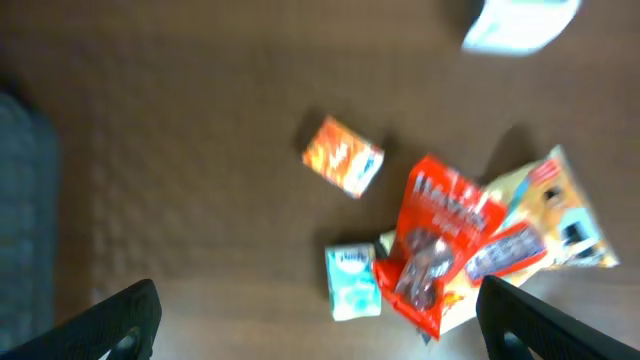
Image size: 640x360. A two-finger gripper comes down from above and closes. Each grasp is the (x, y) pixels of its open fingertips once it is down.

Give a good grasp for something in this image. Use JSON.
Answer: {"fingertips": [[323, 186], [359, 131]]}

